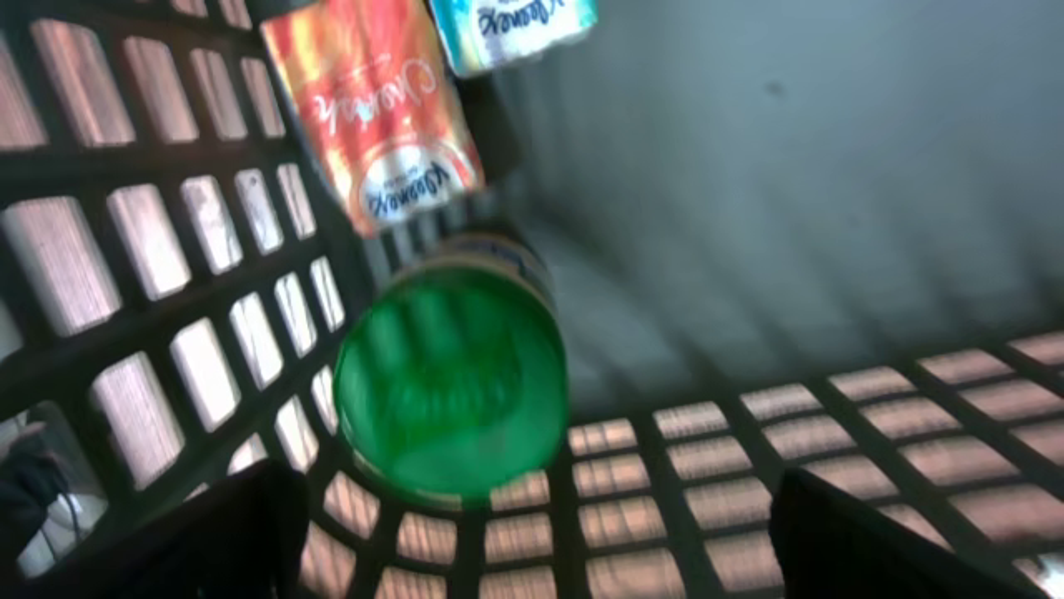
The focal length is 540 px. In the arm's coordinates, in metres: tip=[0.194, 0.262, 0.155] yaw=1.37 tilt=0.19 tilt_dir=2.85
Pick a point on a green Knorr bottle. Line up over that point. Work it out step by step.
Green Knorr bottle: at (453, 383)
Spot straight below the gripper: (528, 374)
Offset right in the picture ≈ -0.021 m
Offset up in the picture ≈ -0.003 m
Picture right, in the arm's axes = (cos(yaw), sin(yaw)) = (cos(1.37), sin(1.37)) = (0.199, 0.980)
Picture up, in the arm's axes = (-sin(yaw), cos(yaw)) = (-0.980, 0.199)
Move = offset right × picture right + offset up × picture up = -0.021 × (0.199, 0.980) + (-0.003) × (-0.980, 0.199) = (-0.001, -0.021) m
Goal = tip + move = (0.194, 0.262) + (-0.001, -0.021) = (0.193, 0.241) m
Distance to move = √((-0.001)² + (-0.021)²) = 0.021 m
Lined up before moving (within 0.02 m)? 0.021 ≥ 0.02, so no
